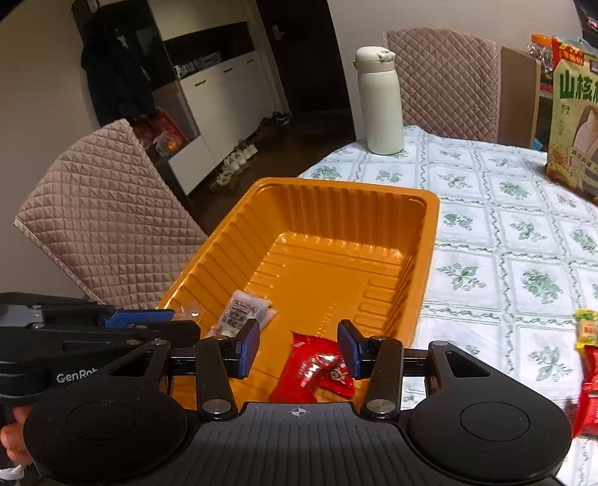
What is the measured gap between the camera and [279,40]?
2260 millimetres

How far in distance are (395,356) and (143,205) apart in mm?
813

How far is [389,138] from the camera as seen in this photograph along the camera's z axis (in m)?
0.419

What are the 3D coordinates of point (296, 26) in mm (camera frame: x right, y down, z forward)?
(-24, -2317, 2076)

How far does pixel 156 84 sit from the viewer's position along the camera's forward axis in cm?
160.6

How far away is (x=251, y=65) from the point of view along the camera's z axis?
7.370 ft

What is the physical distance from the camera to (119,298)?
655 mm

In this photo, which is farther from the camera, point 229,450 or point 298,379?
point 298,379

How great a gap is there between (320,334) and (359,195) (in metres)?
0.145

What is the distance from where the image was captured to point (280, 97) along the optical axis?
2.711 metres

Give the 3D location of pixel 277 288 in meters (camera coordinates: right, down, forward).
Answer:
(-0.022, 0.032, 0.298)

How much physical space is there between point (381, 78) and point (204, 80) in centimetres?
204.0

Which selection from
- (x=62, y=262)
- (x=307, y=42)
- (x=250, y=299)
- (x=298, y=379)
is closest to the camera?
(x=298, y=379)

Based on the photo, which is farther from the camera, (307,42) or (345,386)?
(307,42)

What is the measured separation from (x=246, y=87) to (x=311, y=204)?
8.348 feet

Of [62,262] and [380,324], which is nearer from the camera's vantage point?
[380,324]

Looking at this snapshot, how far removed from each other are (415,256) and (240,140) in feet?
8.164

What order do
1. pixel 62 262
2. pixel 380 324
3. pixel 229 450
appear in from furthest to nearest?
pixel 62 262
pixel 380 324
pixel 229 450

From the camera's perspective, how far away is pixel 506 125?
0.803 meters

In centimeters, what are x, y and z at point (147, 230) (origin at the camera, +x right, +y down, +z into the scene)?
(-44.6, -8.3, 73.6)

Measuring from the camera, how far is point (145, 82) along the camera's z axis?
4.877ft

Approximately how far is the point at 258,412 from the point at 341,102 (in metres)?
3.017

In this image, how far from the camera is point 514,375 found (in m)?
0.169
